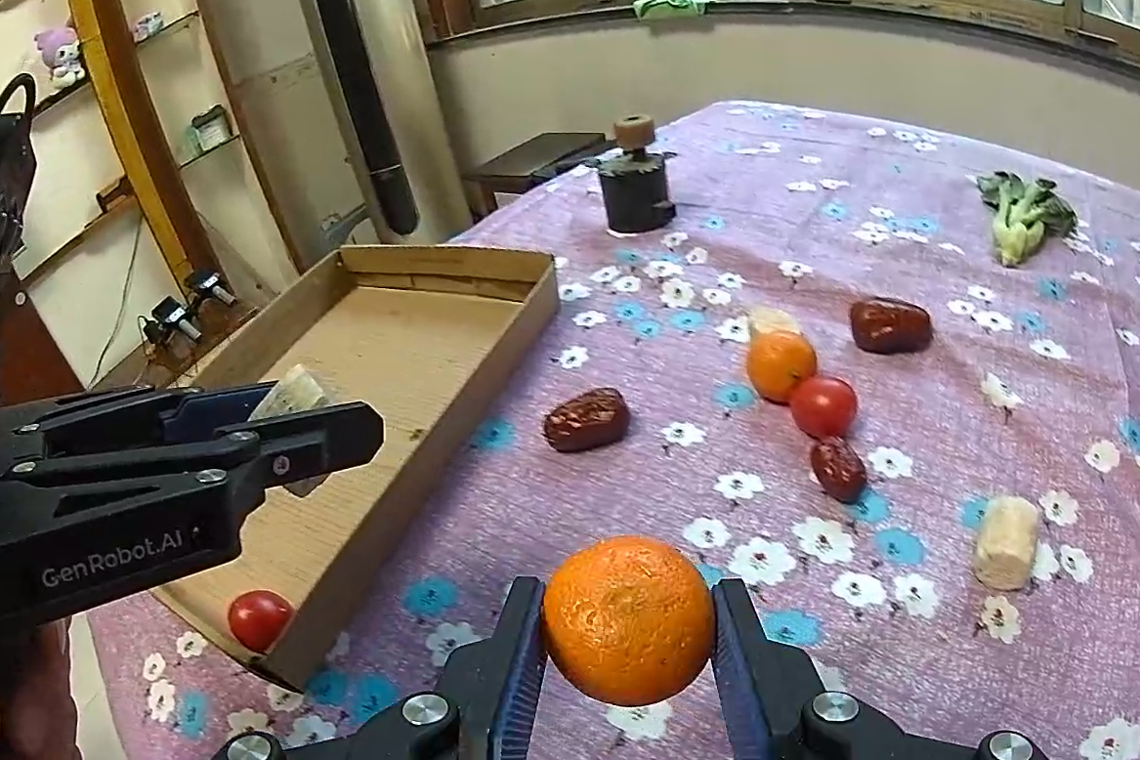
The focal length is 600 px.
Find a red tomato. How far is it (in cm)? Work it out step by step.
Pixel: (823, 404)
Endpoints: (793, 392), (852, 421)
Apparent size = √((852 - 793)² + (421 - 392)²) = 66 px
Physical size ≈ 3.2 cm
Distance from the camera = focal length · physical size / apparent size = 600 · 3.2 / 66 = 29.1 cm
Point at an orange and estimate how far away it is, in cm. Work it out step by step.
Pixel: (627, 612)
Endpoints: (543, 621), (713, 621)
Apparent size = 713 - 543 = 170 px
Physical size ≈ 3.2 cm
Distance from the camera = focal length · physical size / apparent size = 600 · 3.2 / 170 = 11.3 cm
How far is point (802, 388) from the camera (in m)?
0.28
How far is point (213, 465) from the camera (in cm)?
11.7
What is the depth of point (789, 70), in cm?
120.3
